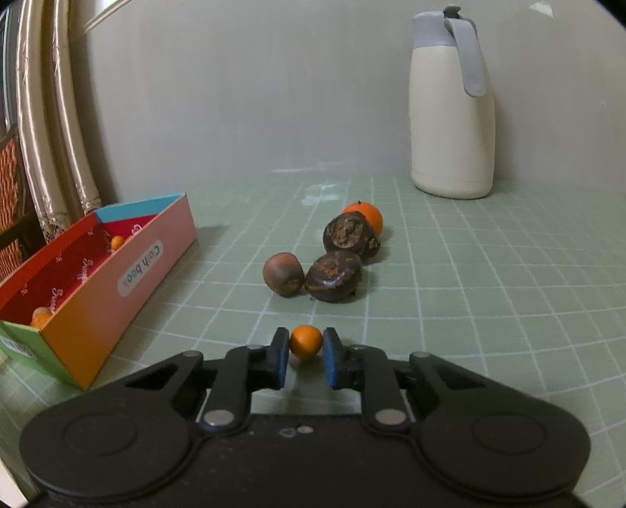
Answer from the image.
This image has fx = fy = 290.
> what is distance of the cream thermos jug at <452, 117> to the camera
It's roughly 28.7 centimeters from the lens.
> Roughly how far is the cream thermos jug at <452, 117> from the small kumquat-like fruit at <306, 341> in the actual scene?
Straight line: 32.0 centimeters.
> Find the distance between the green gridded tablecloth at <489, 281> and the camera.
Looks like 19.6 centimeters.
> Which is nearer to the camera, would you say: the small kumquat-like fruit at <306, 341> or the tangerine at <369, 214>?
Pretty sure it's the small kumquat-like fruit.
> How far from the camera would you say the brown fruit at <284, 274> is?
It's 20.3 centimeters away.
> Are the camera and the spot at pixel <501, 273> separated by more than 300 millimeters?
no
